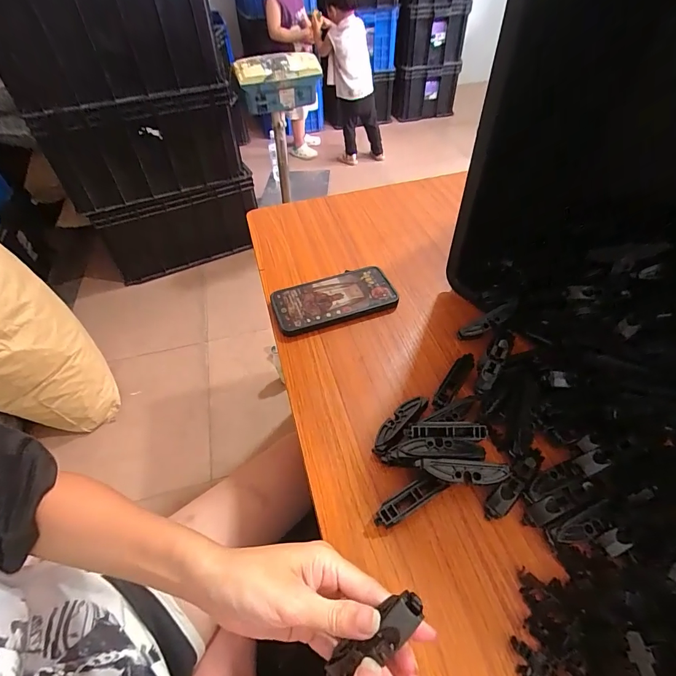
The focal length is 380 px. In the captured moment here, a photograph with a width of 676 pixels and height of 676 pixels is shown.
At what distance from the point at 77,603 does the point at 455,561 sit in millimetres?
364

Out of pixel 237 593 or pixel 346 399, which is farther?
pixel 346 399

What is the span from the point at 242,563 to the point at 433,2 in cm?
260.8

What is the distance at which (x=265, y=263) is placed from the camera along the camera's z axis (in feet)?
1.891

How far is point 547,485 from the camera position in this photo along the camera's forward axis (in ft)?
1.068

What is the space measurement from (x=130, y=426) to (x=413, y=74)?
2577 mm

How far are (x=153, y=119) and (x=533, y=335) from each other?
1.349m

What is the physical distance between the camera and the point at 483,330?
0.445 m

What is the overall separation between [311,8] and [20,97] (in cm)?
182.4

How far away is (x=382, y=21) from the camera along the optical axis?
2.073m

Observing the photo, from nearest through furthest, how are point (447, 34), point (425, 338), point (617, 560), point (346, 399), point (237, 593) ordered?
1. point (237, 593)
2. point (617, 560)
3. point (346, 399)
4. point (425, 338)
5. point (447, 34)

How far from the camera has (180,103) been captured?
120.3 cm

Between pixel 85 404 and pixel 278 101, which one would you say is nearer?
pixel 85 404

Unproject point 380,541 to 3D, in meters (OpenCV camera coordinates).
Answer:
(0.036, 0.170, 0.316)

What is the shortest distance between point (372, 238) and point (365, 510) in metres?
0.425

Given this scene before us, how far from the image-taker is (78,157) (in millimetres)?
1212

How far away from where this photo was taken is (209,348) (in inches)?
50.95

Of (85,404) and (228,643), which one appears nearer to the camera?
(228,643)

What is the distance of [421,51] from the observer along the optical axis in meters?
2.261

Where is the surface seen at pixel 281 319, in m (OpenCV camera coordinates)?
(-0.072, -0.024, 0.483)

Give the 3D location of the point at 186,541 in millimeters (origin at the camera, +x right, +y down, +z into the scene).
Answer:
(-103, 139, 257)

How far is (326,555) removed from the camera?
0.244 meters

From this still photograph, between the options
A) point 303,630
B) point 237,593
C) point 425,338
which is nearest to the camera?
point 237,593
